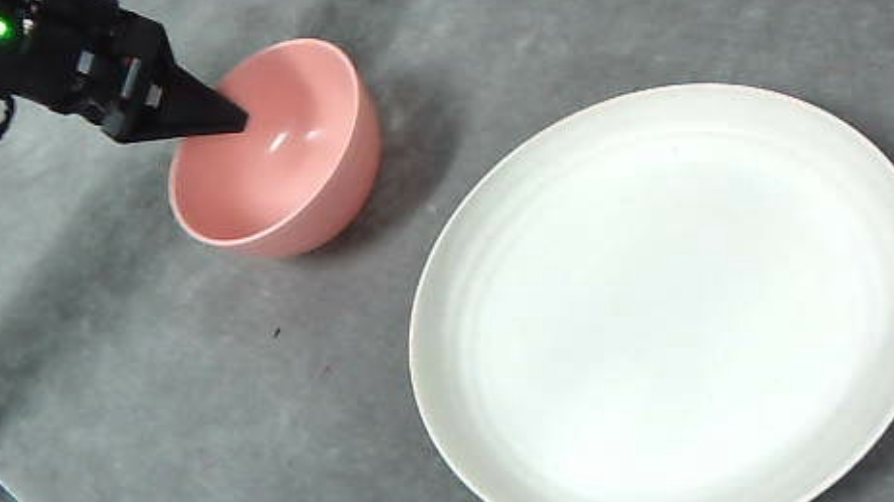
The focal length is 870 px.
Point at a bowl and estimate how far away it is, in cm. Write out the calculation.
Location: (275, 188)
Endpoints: (224, 245), (348, 56)
Size in the image = √((348 - 224)² + (245 - 56)²) = 226 px
True size ≈ 11.6 cm
Distance = focal length × true size / size in the image = 870 × 11.6 / 226 = 44.7 cm
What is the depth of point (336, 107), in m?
0.48
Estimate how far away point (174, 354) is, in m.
0.49
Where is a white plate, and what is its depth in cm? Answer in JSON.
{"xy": [672, 321], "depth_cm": 35.5}
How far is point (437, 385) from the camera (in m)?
0.38
